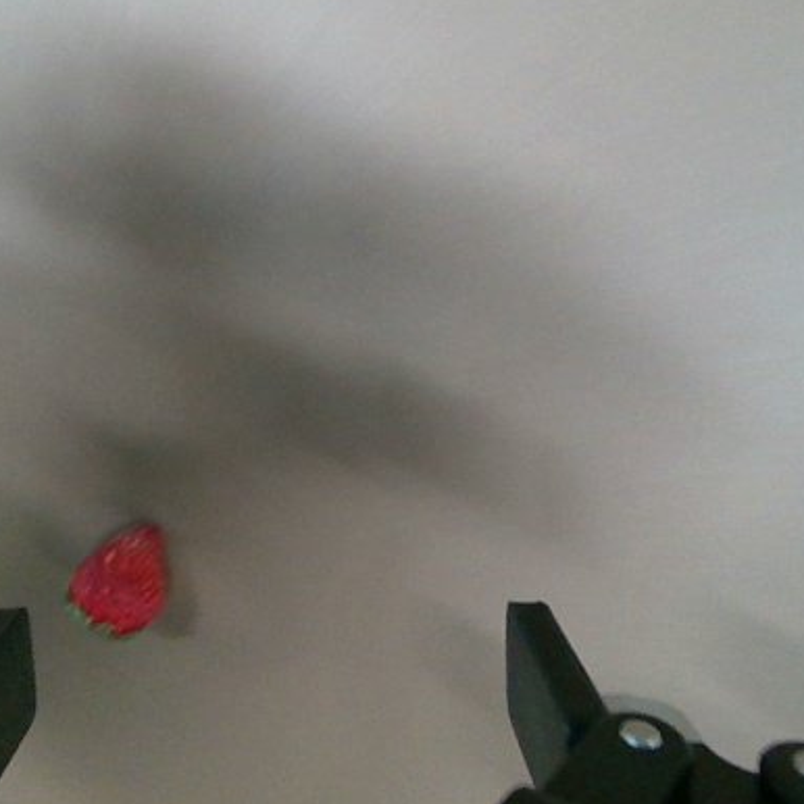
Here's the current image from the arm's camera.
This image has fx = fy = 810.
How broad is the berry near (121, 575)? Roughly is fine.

4 cm

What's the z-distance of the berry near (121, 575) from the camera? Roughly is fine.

27 cm

